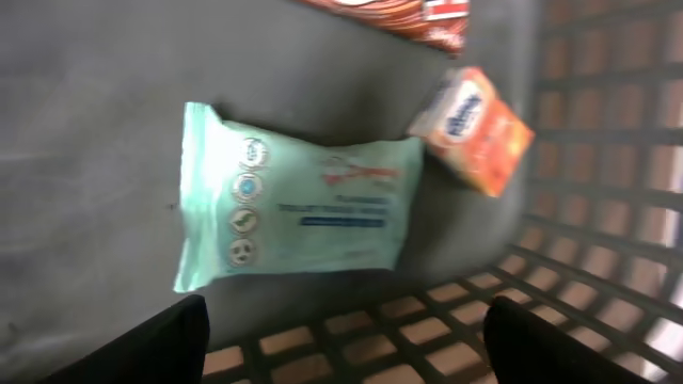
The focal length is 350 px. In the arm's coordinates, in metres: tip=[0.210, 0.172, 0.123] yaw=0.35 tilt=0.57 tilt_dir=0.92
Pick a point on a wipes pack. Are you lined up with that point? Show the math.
Wipes pack: at (295, 206)
Where the gripper would land: (257, 234)
Offset right in the picture ≈ 0.021 m
Offset up in the picture ≈ 0.013 m
Picture right, in the arm's axes = (cos(yaw), sin(yaw)) = (cos(0.35), sin(0.35)) = (0.939, 0.343)
Picture up, in the arm's axes = (-sin(yaw), cos(yaw)) = (-0.343, 0.939)
Move = offset right · picture right + offset up · picture up = 0.021 · (0.939, 0.343) + 0.013 · (-0.343, 0.939) = (0.015, 0.019) m
Target = tip + move = (0.210, 0.172) + (0.015, 0.019) = (0.225, 0.191) m
Length of the move = √(0.015² + 0.019²) = 0.024 m
Lined up (within 0.02 m)? 0.024 ≥ 0.02, so no
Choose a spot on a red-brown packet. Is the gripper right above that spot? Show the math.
Red-brown packet: at (428, 20)
Where the gripper would land: (257, 234)
Offset right in the picture ≈ 0.097 m
Offset up in the picture ≈ 0.112 m
Picture right, in the arm's axes = (cos(yaw), sin(yaw)) = (cos(0.35), sin(0.35)) = (0.939, 0.343)
Picture up, in the arm's axes = (-sin(yaw), cos(yaw)) = (-0.343, 0.939)
Move = offset right · picture right + offset up · picture up = 0.097 · (0.939, 0.343) + 0.112 · (-0.343, 0.939) = (0.053, 0.138) m
Target = tip + move = (0.210, 0.172) + (0.053, 0.138) = (0.263, 0.310) m
Length of the move = √(0.053² + 0.138²) = 0.148 m
Lined up (within 0.02 m)? 0.148 ≥ 0.02, so no
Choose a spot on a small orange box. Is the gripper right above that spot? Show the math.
Small orange box: at (473, 132)
Where the gripper would land: (257, 234)
Offset right in the picture ≈ 0.125 m
Offset up in the picture ≈ 0.051 m
Picture right, in the arm's axes = (cos(yaw), sin(yaw)) = (cos(0.35), sin(0.35)) = (0.939, 0.343)
Picture up, in the arm's axes = (-sin(yaw), cos(yaw)) = (-0.343, 0.939)
Move = offset right · picture right + offset up · picture up = 0.125 · (0.939, 0.343) + 0.051 · (-0.343, 0.939) = (0.100, 0.091) m
Target = tip + move = (0.210, 0.172) + (0.100, 0.091) = (0.310, 0.263) m
Length of the move = √(0.100² + 0.091²) = 0.135 m
Lined up (within 0.02 m)? 0.135 ≥ 0.02, so no
